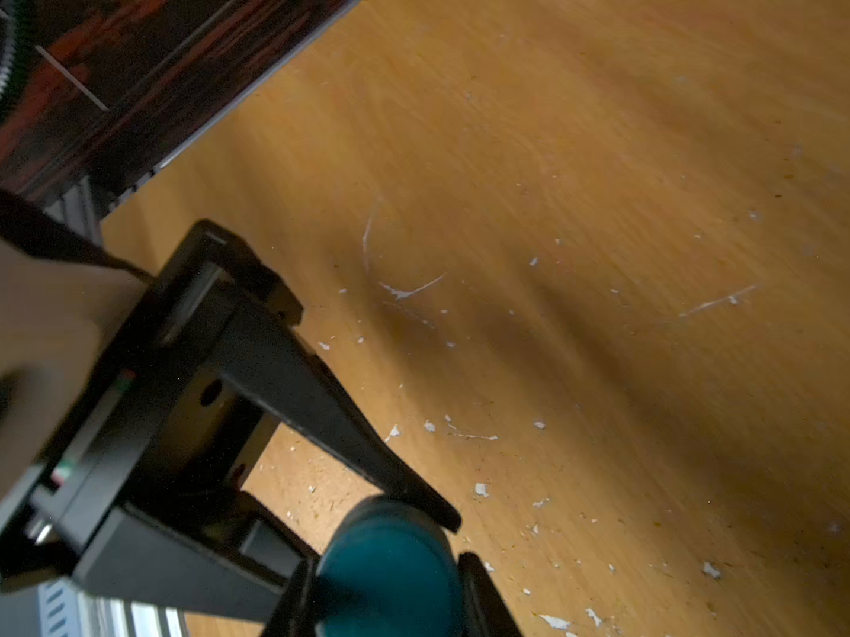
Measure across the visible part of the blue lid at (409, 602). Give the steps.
Real size ≈ 2.9 cm
Opposite edges: (321, 602), (461, 602)
Size in pixels = 461 - 321 = 140 px
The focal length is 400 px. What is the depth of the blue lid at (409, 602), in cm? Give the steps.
Depth = focal length · real size / size in pixels = 400 · 2.9 / 140 = 8.3 cm
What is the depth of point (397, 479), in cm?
10.4
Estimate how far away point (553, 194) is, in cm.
29.1
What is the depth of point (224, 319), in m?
0.102
